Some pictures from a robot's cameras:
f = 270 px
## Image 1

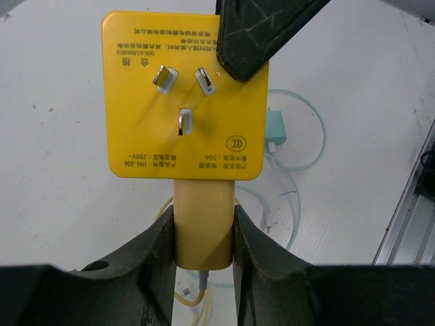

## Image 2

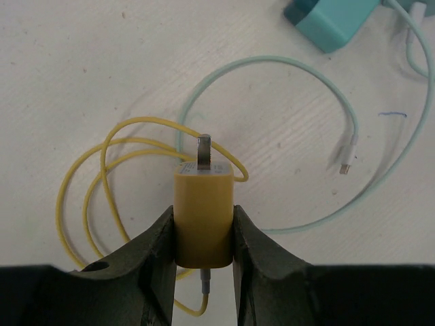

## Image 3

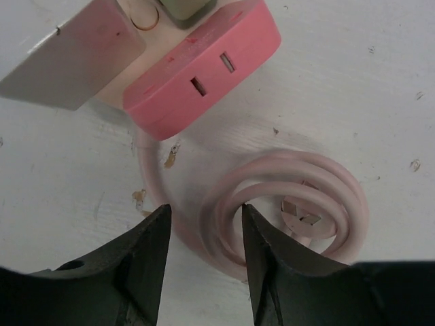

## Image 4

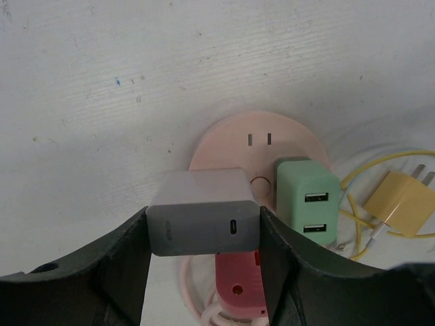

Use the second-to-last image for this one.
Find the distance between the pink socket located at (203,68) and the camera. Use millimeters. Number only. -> 88
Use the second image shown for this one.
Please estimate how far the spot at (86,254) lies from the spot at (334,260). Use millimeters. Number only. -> 193
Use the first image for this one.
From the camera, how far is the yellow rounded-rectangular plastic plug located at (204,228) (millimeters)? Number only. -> 113
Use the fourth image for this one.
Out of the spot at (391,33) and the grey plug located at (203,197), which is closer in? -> grey plug located at (203,197)
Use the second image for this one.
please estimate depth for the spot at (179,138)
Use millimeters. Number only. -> 187
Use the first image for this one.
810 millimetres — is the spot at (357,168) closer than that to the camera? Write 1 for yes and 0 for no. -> 1
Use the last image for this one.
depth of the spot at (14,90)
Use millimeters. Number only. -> 190
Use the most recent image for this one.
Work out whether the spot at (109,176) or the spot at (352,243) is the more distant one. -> spot at (352,243)
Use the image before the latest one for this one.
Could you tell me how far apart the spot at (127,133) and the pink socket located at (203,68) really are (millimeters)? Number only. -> 99
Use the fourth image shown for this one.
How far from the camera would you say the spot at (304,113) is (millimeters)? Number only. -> 211
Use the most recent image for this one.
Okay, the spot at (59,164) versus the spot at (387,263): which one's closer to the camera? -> spot at (59,164)
